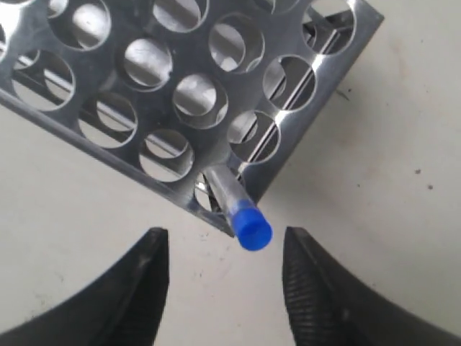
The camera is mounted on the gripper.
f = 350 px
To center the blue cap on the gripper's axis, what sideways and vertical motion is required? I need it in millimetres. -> 7 to the right, then 15 up
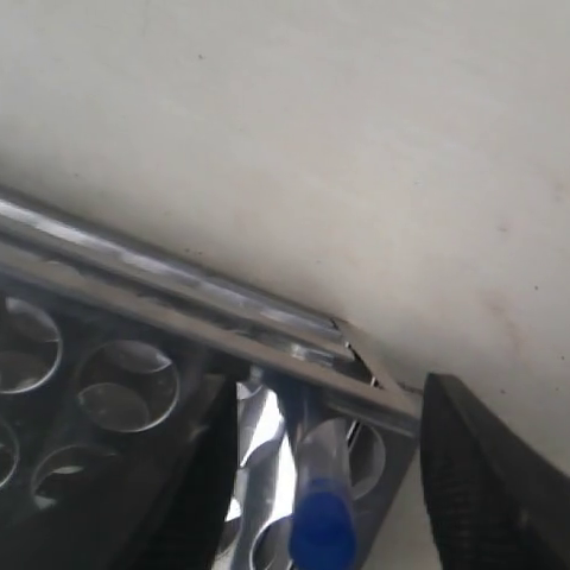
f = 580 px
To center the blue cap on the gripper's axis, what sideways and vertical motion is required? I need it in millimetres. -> 2 to the left, then 10 down
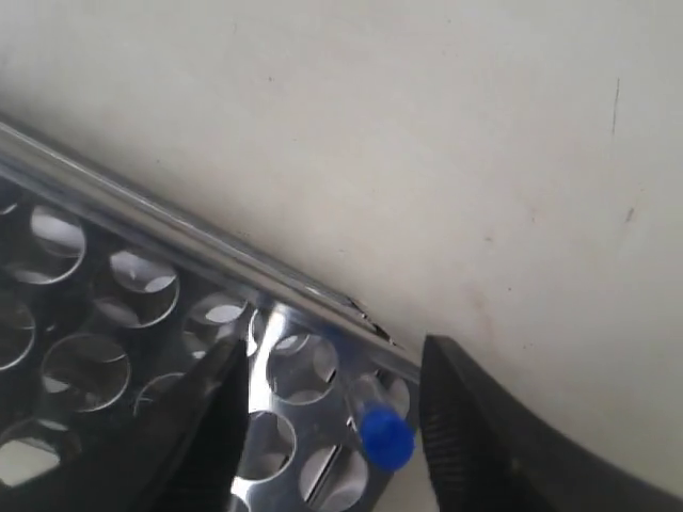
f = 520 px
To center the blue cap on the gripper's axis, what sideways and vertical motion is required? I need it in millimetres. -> 12 to the right, then 18 down
